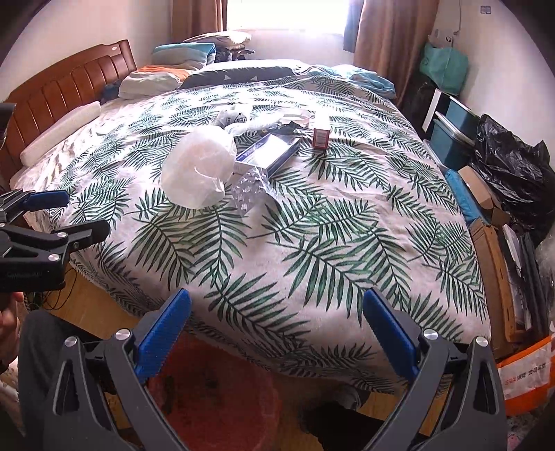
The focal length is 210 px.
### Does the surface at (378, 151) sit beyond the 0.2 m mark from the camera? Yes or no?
yes

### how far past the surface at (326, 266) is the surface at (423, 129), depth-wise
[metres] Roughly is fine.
1.05 m

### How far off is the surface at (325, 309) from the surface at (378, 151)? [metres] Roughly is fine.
0.37 m

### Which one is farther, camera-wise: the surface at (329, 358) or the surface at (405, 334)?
the surface at (329, 358)

